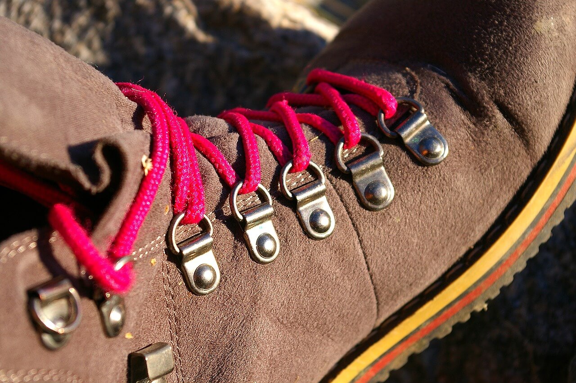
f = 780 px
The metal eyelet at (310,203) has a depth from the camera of 22.3 centimetres.
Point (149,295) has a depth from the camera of 20.3 centimetres.
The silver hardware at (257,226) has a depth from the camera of 21.5 centimetres.
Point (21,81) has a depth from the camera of 18.4 centimetres.
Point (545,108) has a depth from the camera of 24.6 centimetres.
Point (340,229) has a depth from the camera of 22.8 centimetres.
